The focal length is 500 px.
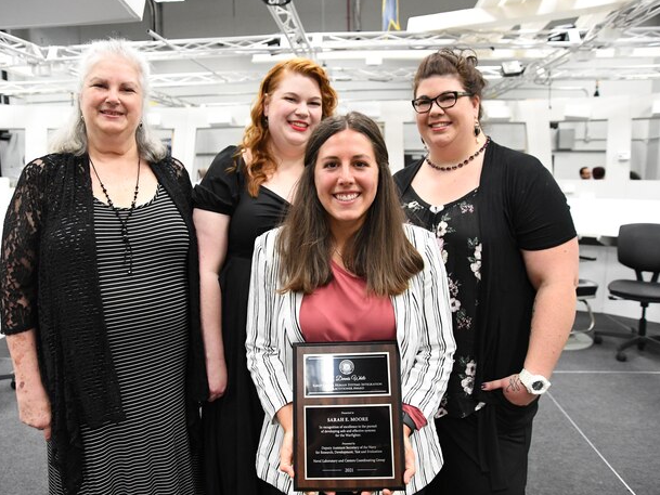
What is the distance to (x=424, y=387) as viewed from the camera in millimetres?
1312

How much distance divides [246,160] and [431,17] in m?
4.45

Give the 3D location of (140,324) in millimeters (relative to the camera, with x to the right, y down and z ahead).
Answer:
(-585, 237, 1523)

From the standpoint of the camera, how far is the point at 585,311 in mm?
6298

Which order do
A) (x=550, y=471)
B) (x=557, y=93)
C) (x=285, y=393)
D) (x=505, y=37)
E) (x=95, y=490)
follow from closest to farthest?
(x=285, y=393) → (x=95, y=490) → (x=550, y=471) → (x=505, y=37) → (x=557, y=93)

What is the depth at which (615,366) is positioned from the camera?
452 cm

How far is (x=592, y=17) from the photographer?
18.0 feet

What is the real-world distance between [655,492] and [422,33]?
4667mm

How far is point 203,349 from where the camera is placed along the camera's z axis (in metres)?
1.65

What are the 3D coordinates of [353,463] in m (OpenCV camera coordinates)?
(0.05, 0.49, 1.14)

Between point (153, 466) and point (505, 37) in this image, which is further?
point (505, 37)

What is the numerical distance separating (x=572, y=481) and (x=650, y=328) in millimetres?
3543

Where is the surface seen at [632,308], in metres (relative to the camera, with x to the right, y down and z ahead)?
(3.53, 0.71, 5.95)

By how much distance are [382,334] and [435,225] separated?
16.2 inches

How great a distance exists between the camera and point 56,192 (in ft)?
4.84

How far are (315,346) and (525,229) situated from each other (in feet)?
2.36

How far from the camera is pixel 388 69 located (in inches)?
374

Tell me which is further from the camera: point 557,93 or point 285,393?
point 557,93

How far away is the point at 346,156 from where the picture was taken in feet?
4.31

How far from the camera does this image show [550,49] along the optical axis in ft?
20.8

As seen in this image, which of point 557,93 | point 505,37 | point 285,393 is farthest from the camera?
point 557,93

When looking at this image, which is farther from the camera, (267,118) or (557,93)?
(557,93)

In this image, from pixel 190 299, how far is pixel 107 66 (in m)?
0.77
